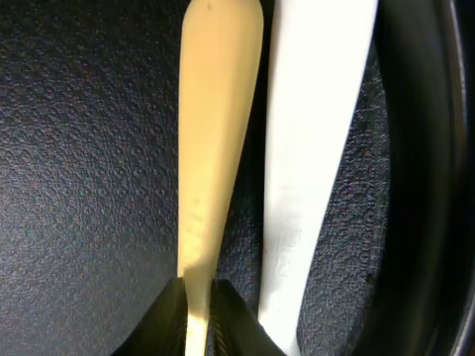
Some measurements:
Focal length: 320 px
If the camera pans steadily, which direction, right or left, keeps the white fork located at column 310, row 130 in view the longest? right
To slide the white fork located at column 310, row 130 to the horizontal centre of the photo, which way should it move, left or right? left
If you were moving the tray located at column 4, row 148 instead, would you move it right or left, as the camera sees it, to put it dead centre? right
